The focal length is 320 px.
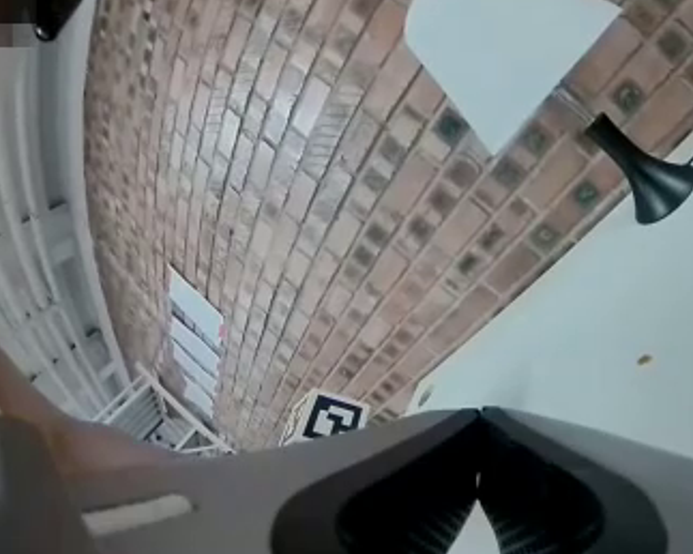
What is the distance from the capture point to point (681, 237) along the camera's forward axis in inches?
7.71

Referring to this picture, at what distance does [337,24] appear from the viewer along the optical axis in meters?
0.49

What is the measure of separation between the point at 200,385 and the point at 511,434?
1.97m

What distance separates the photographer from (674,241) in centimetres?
20.2

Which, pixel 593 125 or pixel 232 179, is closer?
pixel 593 125

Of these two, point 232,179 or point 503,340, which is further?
point 232,179

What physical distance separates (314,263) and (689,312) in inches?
28.83

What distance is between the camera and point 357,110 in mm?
553

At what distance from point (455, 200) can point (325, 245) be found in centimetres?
33.0

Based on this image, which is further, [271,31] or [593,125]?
[271,31]

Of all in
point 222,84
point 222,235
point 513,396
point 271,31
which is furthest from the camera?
point 222,235

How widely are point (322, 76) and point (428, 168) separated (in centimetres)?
26.3

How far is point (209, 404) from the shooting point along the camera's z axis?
1.91 m

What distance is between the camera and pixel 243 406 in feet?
5.25

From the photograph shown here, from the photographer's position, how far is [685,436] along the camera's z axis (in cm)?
11.0

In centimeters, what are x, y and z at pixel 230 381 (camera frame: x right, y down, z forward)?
(-52.6, 45.1, 149.8)

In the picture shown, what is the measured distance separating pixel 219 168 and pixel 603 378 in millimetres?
898

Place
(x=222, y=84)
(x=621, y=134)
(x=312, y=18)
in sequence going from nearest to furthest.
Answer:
(x=621, y=134), (x=312, y=18), (x=222, y=84)

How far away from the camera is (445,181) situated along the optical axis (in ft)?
1.72

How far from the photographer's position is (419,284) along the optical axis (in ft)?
2.18

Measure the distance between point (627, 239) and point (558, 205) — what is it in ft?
0.51

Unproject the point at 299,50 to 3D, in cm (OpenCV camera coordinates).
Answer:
(-11.7, -41.4, 56.0)

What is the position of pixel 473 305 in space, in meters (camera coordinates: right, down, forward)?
(0.249, 0.062, 0.620)
